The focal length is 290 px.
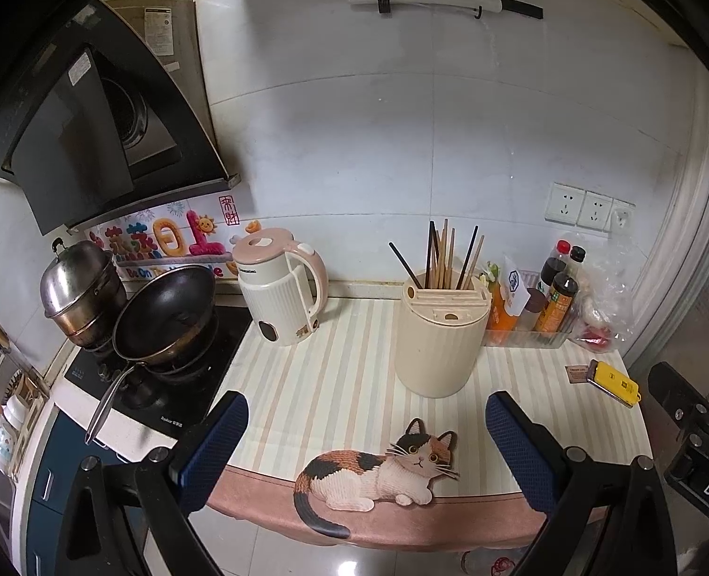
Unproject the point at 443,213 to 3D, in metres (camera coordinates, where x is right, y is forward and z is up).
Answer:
(0.189, 0.585, 0.163)

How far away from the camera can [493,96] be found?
40.1cm

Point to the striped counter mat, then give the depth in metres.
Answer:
(334, 380), 0.574 metres

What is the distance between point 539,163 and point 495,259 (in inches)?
10.19

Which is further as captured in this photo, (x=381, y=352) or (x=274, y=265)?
(x=381, y=352)

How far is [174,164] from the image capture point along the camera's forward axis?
0.472 m

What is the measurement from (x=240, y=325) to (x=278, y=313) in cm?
19.1

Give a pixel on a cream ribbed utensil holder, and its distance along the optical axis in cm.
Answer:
[438,347], 42.1 cm

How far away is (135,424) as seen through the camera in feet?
1.592

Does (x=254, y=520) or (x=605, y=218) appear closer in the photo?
(x=254, y=520)

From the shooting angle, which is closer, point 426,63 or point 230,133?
point 426,63

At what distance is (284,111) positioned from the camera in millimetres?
486

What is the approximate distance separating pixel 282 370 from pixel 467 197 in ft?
1.782

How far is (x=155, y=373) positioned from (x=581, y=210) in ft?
3.468

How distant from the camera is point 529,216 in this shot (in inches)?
21.30

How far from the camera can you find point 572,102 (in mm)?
352

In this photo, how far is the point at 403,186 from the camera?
0.562 meters

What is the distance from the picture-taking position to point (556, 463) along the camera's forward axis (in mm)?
59

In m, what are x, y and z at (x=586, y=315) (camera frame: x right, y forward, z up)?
(0.533, 0.501, -0.052)

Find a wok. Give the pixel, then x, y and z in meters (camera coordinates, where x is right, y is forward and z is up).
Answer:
(168,314), at (-0.512, 0.668, -0.063)
